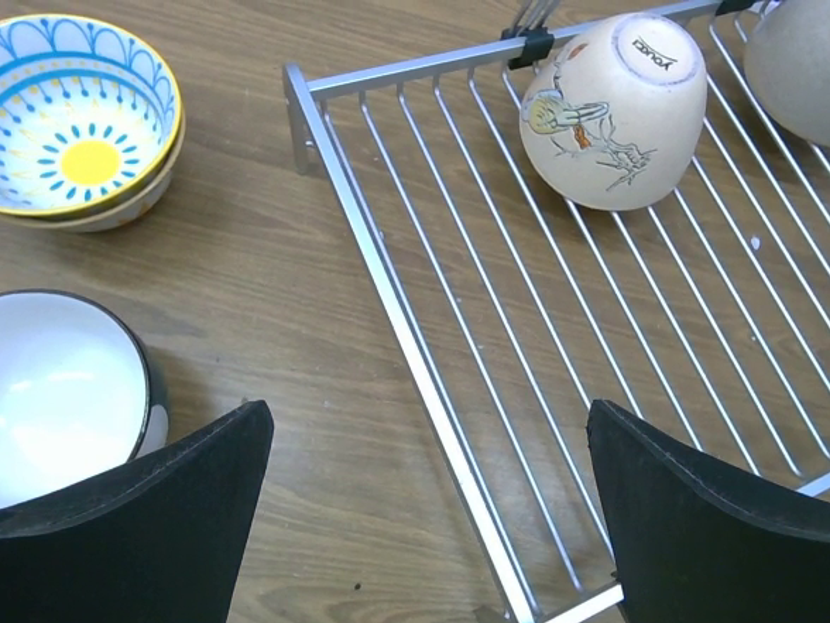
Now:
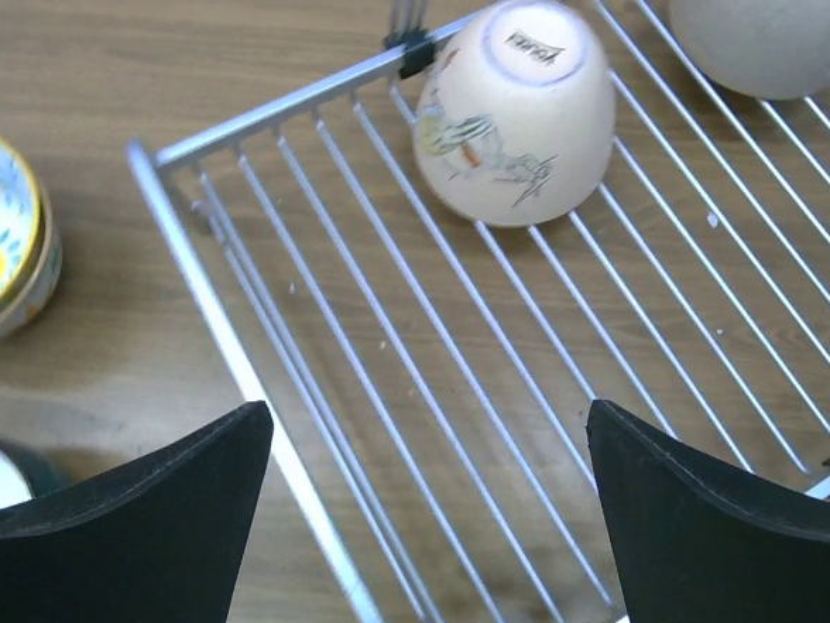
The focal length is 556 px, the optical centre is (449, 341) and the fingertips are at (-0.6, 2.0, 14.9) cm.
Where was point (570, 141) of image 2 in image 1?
[670, 138]
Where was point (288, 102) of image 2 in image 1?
[418, 65]
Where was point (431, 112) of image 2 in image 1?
[548, 95]
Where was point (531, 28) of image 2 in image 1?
[650, 39]
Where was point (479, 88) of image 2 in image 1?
[604, 78]
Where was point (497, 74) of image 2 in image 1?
[623, 69]
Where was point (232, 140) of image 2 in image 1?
[367, 87]
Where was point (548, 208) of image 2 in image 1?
[635, 198]
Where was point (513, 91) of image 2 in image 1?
[634, 85]
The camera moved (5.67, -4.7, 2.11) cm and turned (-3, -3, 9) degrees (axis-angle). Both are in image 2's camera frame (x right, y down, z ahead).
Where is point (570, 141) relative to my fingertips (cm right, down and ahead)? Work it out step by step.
In image 1: (670, 138)
Lens distortion: small
With the camera's turn undone = (670, 138) rotated by (3, 3, -9) degrees = (671, 63)
Disparity in x = 671 - 570 = 101 px
Pixels from centre = 671 - 449 = 222 px
Depth = (focal length · move right - pixels from centre · move ahead) / disparity = (556 · 5.67 - 222 · 2.11) / 101 = (3152.52 - 468.42) / 101 = 2684.1 / 101 = 26.6 cm
Right of the camera = (x - centre x) · depth / focal length = (570 - 449) · 26.6 / 556 = 5.8 cm
Down from the camera = (y - centre y) · depth / focal length = (141 - 341) · 26.6 / 556 = -9.6 cm
From the fingertips = (right, down, depth) - fingertips = (5.8, -9.6, 26.6) - (-0.6, 2.0, 14.9) = (6.4, -11.6, 11.7) cm
Between the fingers? no
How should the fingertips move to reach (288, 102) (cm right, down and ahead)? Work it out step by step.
In image 1: (418, 65)
Lens distortion: small
With the camera's turn undone = (418, 65) rotated by (3, 3, -9) degrees = (400, 35)
Disparity in x = 400 - 288 = 112 px
Pixels from centre = 400 - 449 = -49 px
Depth = (focal length · move right - pixels from centre · move ahead) / disparity = (556 · 5.67 - (-49) · 2.11) / 112 = (3152.52 - (-103.39)) / 112 = 3255.91 / 112 = 29.1 cm
Right of the camera ≈ -8.5 cm
Down from the camera ≈ -12.6 cm
From the fingertips = (right, down, depth) - fingertips = (-8.5, -12.6, 29.1) - (-0.6, 2.0, 14.9) = (-7.9, -14.6, 14.2) cm
Between the fingers? no
